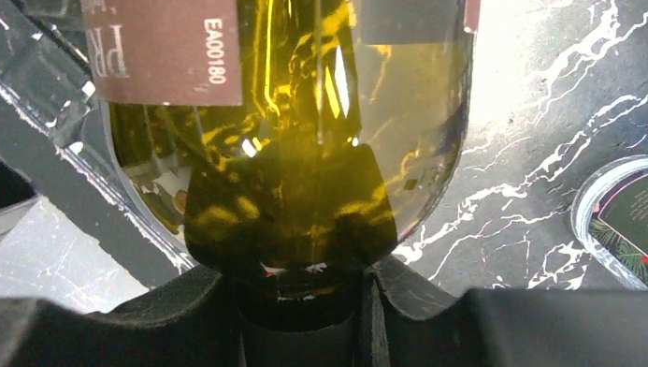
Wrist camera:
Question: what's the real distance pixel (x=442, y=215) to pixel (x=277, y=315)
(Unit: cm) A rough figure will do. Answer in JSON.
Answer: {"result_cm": 28}

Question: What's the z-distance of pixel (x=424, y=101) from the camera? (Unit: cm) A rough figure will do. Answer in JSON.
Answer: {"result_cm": 8}

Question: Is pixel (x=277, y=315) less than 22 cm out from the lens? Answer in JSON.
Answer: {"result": true}

